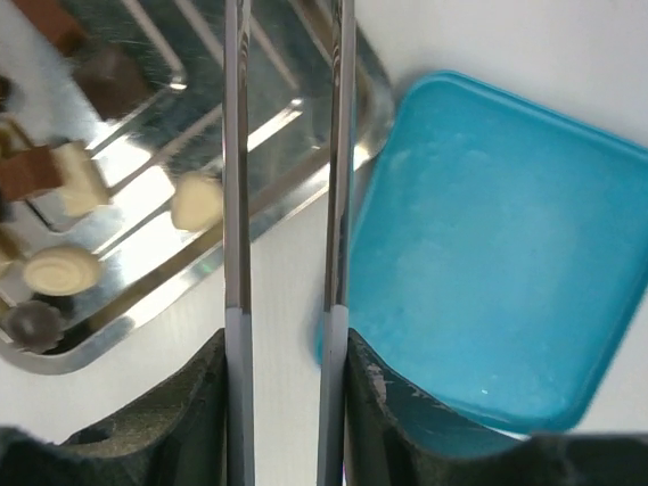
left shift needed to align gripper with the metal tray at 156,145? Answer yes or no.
Yes.
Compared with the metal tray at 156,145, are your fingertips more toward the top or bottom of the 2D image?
Bottom.
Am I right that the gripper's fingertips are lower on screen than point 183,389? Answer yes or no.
No.
